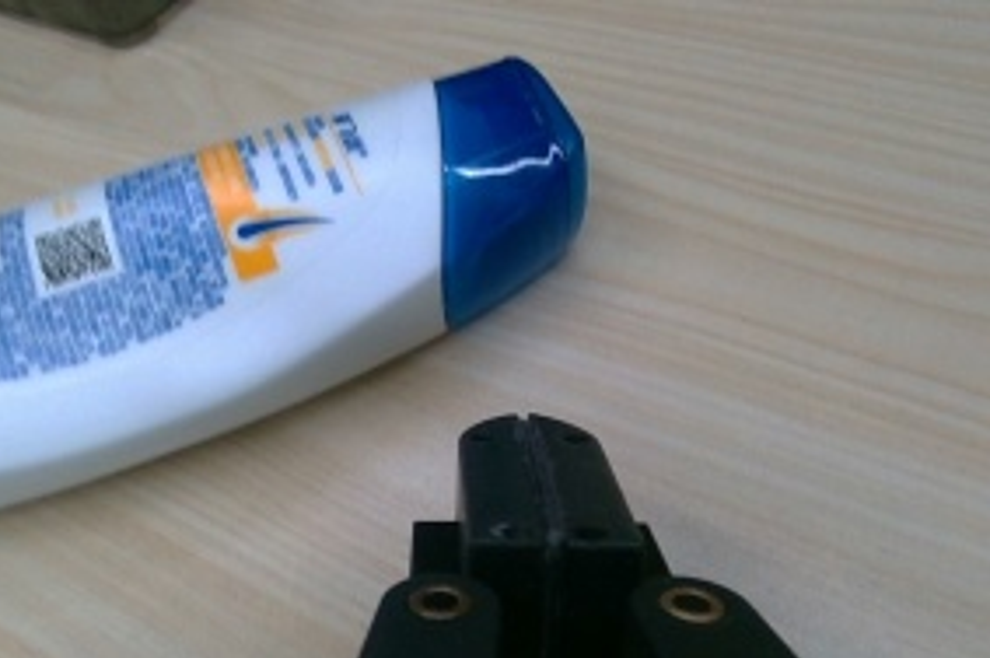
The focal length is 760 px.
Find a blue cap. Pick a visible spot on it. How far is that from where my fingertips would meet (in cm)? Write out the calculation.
Where the fingertips would meet: pixel (506, 464), depth ~ 11.2 cm
Blue cap: pixel (512, 134), depth ~ 14.8 cm
Forward = object depth - fingertip depth = 14.8 - 11.2 = 3.6 cm
Right of the fingertips ~ 0.4 cm
Down from the fingertips ~ -6.2 cm
Total distance = sqrt(forward**2 + right**2 + down**2) = sqrt(3.6**2 + 0.4**2 + (-6.2)**2) = 7.2 cm
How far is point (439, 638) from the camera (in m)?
0.065
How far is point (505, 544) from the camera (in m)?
0.075
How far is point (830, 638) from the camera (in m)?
0.126
